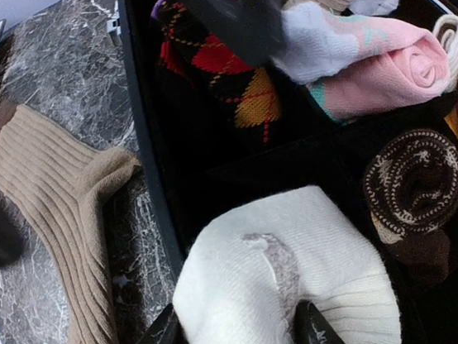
[request] If this image loads line by line from the top down, which of the brown patterned roll or the argyle sock at pixel 221,71 appears on screen first?
[reply] the argyle sock
[request] With the camera looking straight north, which compass direction, east or west, leads from the brown patterned roll toward the argyle sock at pixel 221,71?
[reply] west
[request] Which side of the brown patterned roll needs a block so the argyle sock at pixel 221,71 can't slide sideways into it, left or right, from the camera's view?
[reply] left
